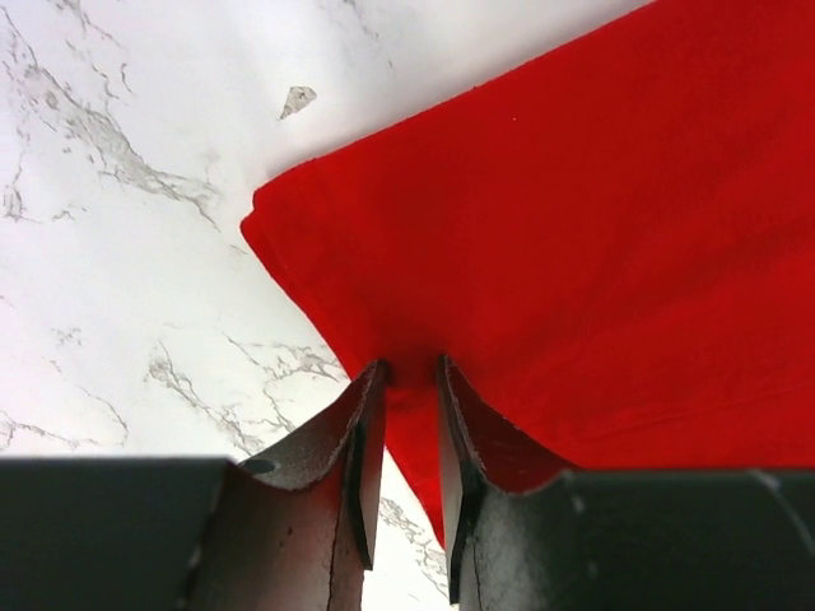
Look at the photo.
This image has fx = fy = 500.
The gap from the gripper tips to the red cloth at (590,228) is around 6.4 cm.
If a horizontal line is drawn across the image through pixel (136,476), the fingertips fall above it.
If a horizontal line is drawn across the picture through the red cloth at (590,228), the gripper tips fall below it.
